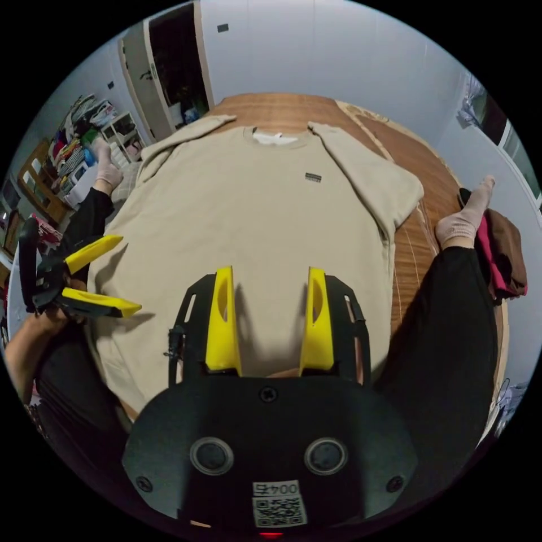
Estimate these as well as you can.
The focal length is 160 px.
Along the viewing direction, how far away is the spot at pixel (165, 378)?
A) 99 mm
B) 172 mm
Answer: B) 172 mm
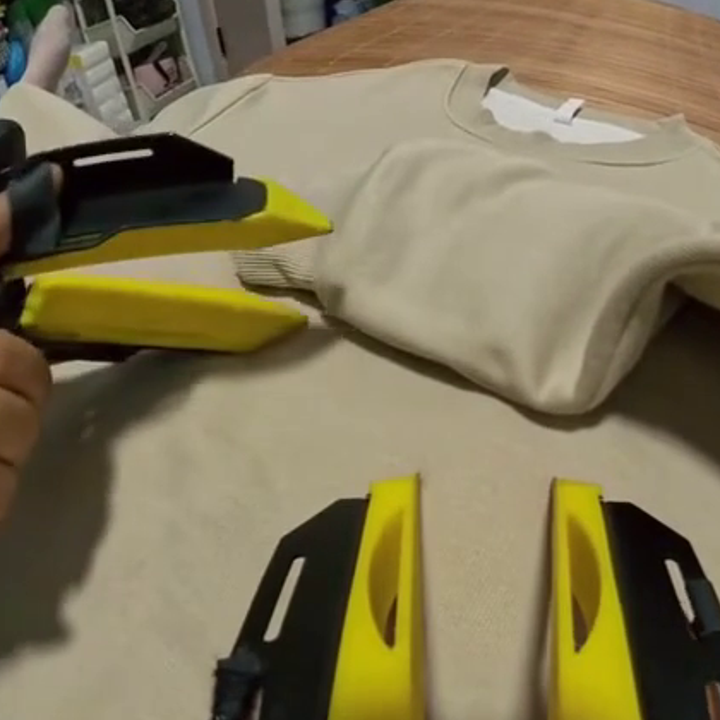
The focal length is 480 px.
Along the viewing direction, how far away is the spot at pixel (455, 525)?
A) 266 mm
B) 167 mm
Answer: B) 167 mm
